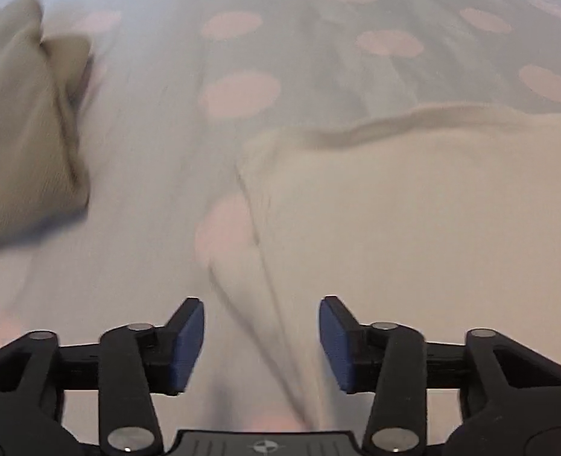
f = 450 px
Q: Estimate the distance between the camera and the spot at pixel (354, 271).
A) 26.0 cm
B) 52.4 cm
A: A
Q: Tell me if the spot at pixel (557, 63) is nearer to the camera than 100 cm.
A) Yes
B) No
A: A
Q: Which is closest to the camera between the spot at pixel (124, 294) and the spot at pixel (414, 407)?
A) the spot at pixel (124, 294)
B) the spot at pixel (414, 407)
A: B
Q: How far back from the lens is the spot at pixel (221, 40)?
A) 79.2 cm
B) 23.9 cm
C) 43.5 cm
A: C
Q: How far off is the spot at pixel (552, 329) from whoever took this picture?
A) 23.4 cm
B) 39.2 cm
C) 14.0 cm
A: A
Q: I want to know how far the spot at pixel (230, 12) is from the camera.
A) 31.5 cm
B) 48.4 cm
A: B
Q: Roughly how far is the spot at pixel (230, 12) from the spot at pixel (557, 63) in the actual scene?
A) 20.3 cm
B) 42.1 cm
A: B
